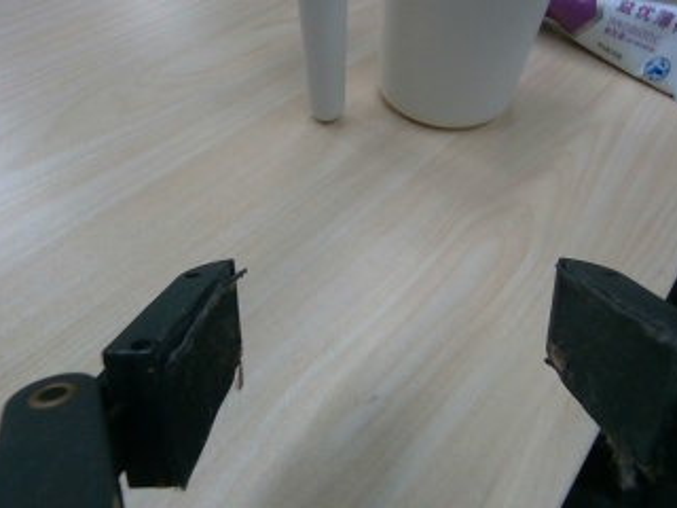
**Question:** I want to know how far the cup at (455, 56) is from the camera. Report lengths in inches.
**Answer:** 7.6 inches

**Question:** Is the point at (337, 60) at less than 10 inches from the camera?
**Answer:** Yes

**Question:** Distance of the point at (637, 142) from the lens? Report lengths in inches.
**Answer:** 8.7 inches

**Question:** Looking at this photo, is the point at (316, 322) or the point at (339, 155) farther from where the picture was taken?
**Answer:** The point at (339, 155)

